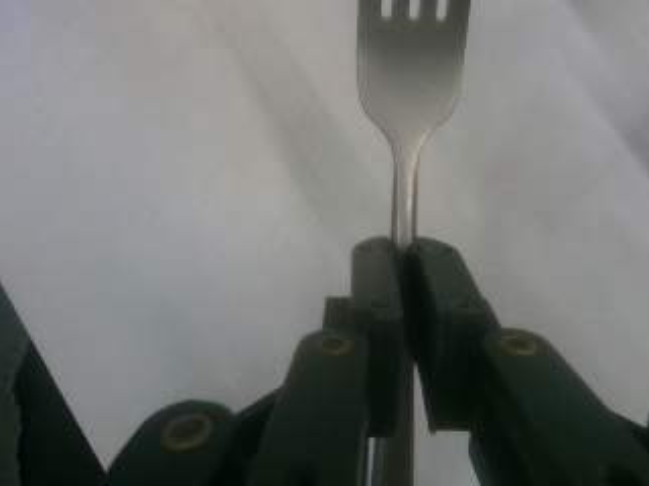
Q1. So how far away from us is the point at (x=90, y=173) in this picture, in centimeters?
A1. 16.3 cm

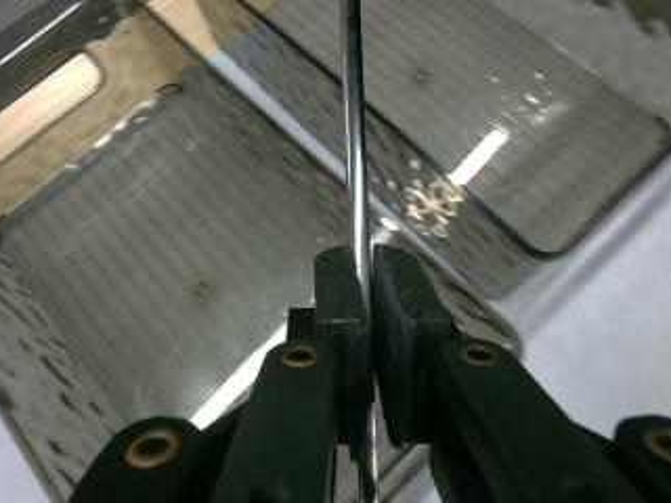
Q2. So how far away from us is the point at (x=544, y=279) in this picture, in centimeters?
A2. 24.0 cm

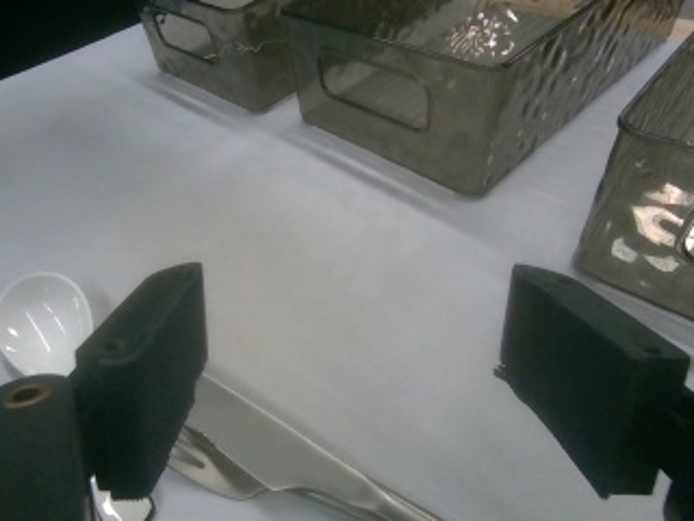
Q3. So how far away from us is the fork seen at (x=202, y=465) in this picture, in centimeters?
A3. 17.6 cm

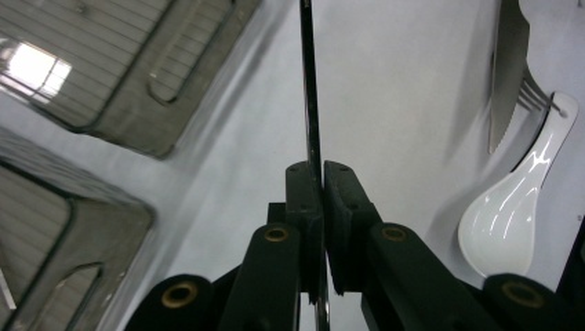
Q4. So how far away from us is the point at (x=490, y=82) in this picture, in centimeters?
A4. 20.2 cm

